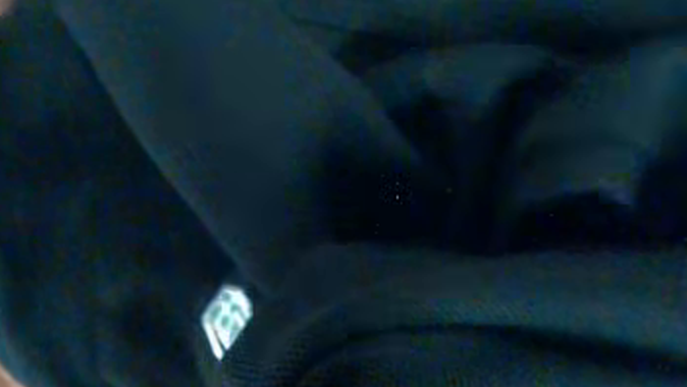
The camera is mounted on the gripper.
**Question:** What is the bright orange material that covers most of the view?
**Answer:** It's not orange; it's very dark.

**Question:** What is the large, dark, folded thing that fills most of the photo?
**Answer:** It looks like a piece of dark fabric.

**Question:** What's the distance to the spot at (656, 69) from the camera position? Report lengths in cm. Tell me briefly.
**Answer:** Approximately 16 cm.

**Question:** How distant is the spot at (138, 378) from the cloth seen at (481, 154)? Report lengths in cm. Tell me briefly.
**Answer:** Around 12 cm, point to point.

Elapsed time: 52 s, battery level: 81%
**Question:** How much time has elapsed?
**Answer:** The elapsed time is 52 seconds.

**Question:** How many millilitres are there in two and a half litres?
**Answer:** There are 2,500 millilitres in two and a half litres.

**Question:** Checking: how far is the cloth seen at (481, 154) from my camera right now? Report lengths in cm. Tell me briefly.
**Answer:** Depth: 17 cm.

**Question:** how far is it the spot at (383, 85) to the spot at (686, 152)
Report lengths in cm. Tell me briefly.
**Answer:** Just about 8 cm.

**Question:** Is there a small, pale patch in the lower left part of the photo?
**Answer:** Yes, there is a small pale patch in the lower left part.

